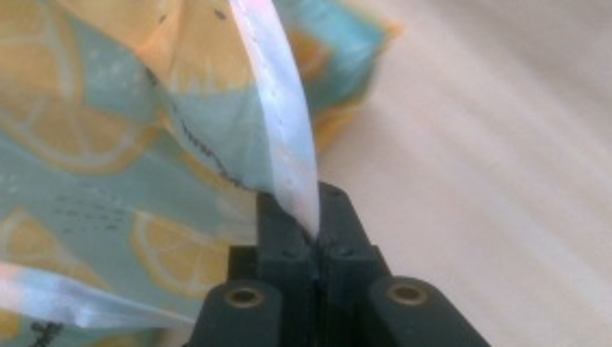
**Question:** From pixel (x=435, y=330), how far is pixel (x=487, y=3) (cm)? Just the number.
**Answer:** 17.8

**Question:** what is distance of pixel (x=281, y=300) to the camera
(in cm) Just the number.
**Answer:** 7.0

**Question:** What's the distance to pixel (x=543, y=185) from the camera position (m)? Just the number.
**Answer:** 0.180

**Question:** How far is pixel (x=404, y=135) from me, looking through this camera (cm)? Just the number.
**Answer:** 18.6

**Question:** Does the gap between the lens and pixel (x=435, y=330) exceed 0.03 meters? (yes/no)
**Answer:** yes

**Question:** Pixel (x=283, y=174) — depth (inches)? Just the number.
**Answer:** 3.6

